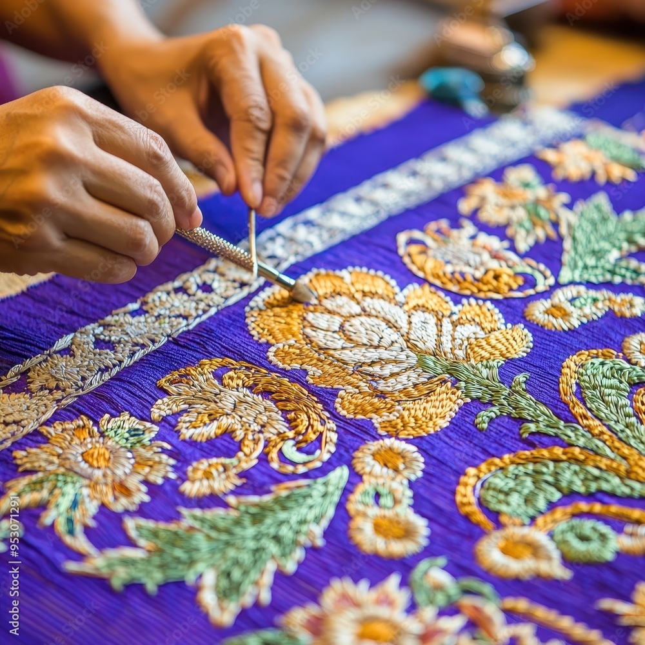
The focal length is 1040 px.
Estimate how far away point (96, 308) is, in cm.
47.5
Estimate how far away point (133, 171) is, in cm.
40.9
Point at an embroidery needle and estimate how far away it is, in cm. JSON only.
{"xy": [248, 258], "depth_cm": 47.3}
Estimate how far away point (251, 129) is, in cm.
50.2
